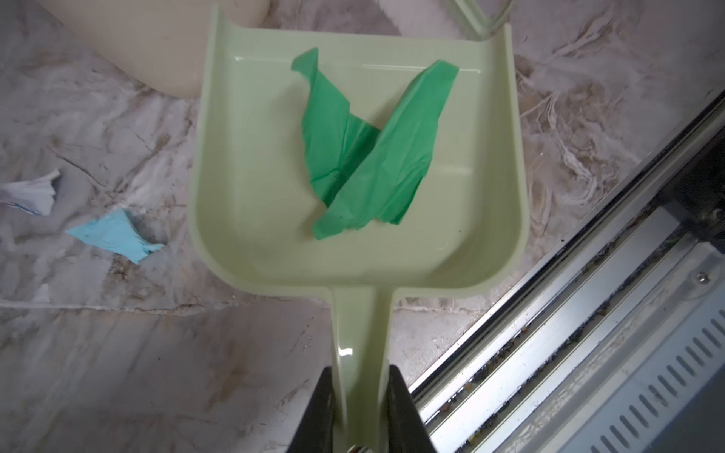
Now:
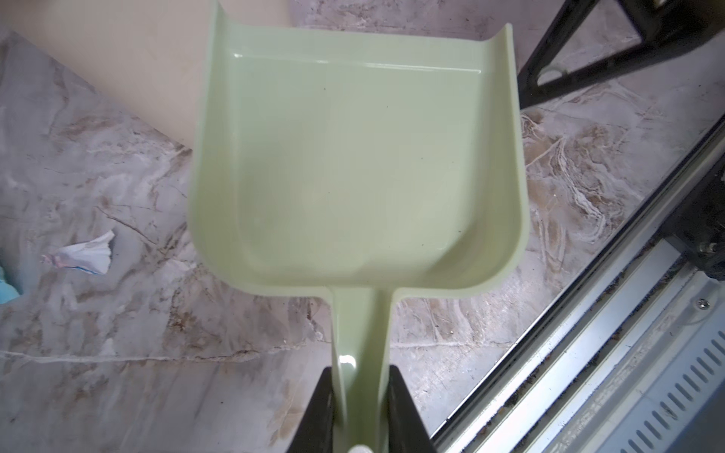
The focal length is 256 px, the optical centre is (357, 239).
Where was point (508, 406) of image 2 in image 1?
[476, 381]
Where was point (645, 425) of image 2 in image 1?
[630, 410]
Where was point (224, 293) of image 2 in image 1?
[172, 242]
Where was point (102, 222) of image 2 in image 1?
[50, 160]
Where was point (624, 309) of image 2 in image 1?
[613, 282]
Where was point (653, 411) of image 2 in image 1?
[640, 395]
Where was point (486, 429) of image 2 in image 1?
[450, 405]
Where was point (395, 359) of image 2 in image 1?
hidden
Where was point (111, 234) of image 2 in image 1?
[57, 174]
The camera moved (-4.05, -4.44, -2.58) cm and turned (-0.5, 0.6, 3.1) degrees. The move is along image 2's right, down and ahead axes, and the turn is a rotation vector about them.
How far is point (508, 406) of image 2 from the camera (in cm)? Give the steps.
In image 1: (476, 381)
Lens distortion: small, but non-square pixels can throw off triangulation
Estimated depth ≈ 24.3 cm
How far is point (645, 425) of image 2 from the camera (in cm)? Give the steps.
In image 1: (630, 410)
Lens distortion: small, but non-square pixels can throw off triangulation
Estimated depth ≈ 23.2 cm
